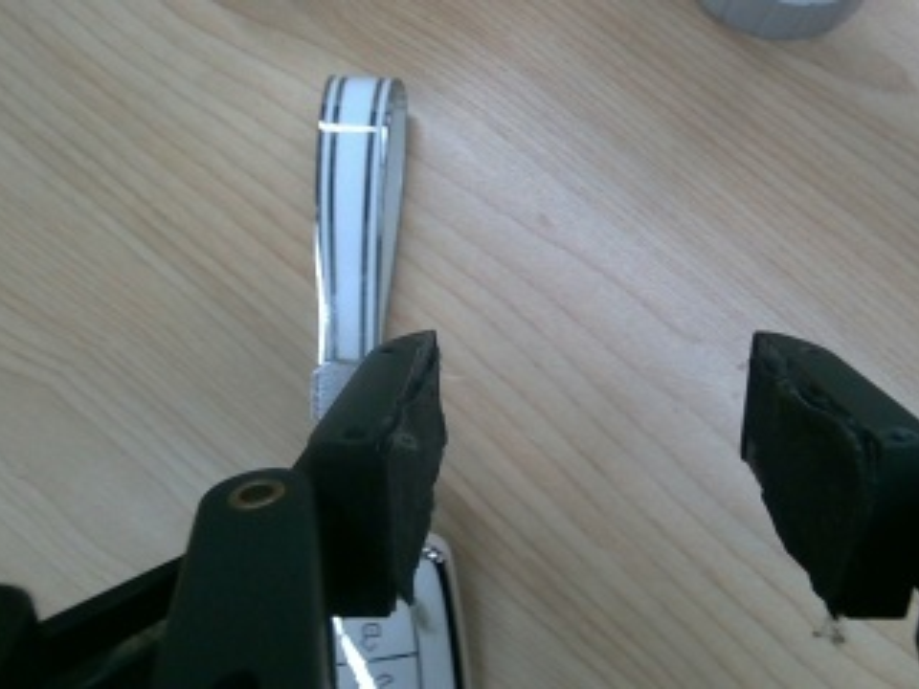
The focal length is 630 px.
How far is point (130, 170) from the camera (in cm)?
16.5
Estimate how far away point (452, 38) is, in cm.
16.9
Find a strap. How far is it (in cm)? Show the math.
Position in the image: (351, 216)
Edge pixels: (317, 244), (394, 247)
Apparent size = √((394 − 317)² + (247 − 244)²) = 77 px
Physical size ≈ 1.9 cm
Distance from the camera = focal length × physical size ÷ apparent size = 630 × 1.9 ÷ 77 = 15.5 cm
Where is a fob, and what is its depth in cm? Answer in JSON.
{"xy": [400, 638], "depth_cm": 14.0}
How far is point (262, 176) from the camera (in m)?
0.17
